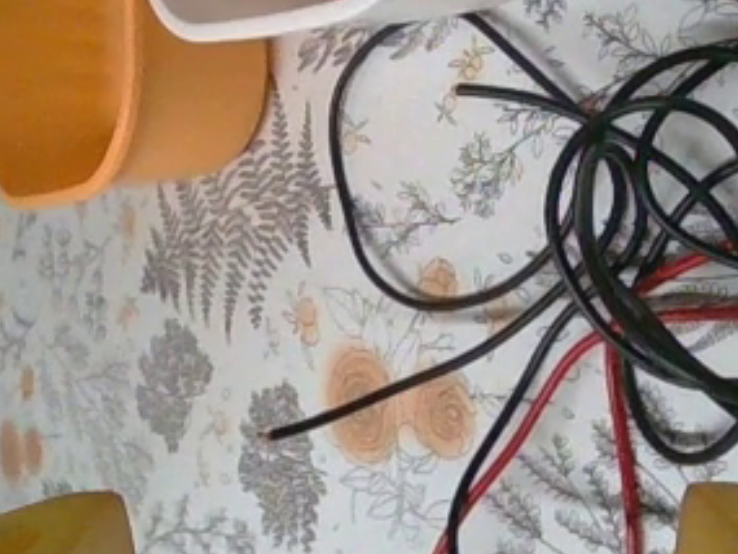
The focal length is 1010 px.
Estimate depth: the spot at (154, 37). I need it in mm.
341 mm

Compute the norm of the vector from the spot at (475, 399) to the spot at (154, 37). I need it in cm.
16.1 cm

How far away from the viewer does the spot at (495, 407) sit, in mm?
304 mm

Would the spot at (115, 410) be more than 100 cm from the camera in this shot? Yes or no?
No

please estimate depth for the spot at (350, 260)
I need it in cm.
35.6 cm

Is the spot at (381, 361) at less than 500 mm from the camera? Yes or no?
Yes

